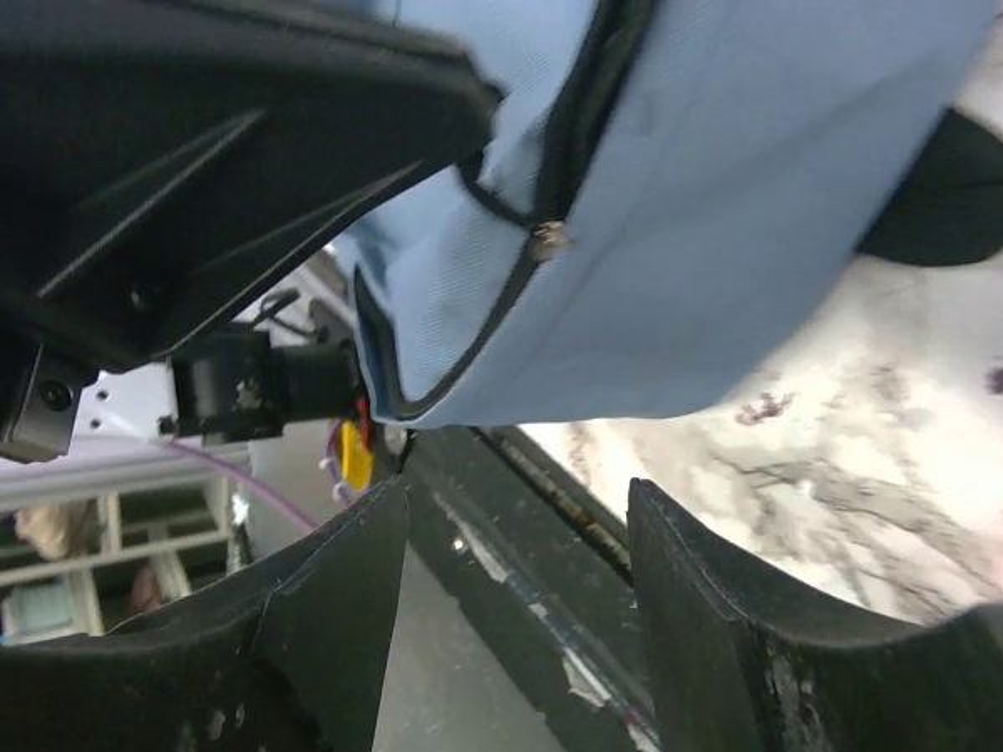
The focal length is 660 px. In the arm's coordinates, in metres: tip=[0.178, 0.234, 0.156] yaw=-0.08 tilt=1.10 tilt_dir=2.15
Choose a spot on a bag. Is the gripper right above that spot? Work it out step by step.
Bag: at (754, 201)
Going straight down, the gripper lands at: (830, 433)
Offset right in the picture ≈ 0.016 m (measured in the arm's xy plane; from this camera angle, the point appears left of the landing spot)
Offset up in the picture ≈ 0.070 m
Picture right, in the arm's axes = (cos(yaw), sin(yaw)) = (cos(-0.08), sin(-0.08)) = (0.997, -0.080)
Picture up, in the arm's axes = (-sin(yaw), cos(yaw)) = (0.080, 0.997)
Move = offset right · picture right + offset up · picture up = 0.016 · (0.997, -0.080) + 0.070 · (0.080, 0.997) = (0.022, 0.069) m
New position = tip + move = (0.178, 0.234) + (0.022, 0.069) = (0.200, 0.303) m
Distance to move = √(0.022² + 0.069²) = 0.072 m
Lined up (within 0.02 m)? 0.072 ≥ 0.02, so no
